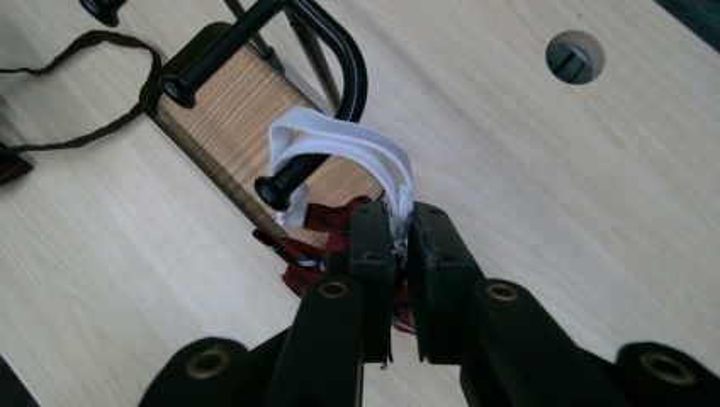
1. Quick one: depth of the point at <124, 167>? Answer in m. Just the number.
0.316
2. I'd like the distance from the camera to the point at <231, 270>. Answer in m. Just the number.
0.302
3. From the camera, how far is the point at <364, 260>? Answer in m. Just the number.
0.077
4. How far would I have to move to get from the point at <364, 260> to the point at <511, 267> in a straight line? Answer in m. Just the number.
0.250
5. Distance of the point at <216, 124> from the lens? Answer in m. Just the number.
0.308
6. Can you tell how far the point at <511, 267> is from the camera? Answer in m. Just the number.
0.293
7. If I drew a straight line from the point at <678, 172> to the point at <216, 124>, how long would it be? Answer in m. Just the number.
0.379
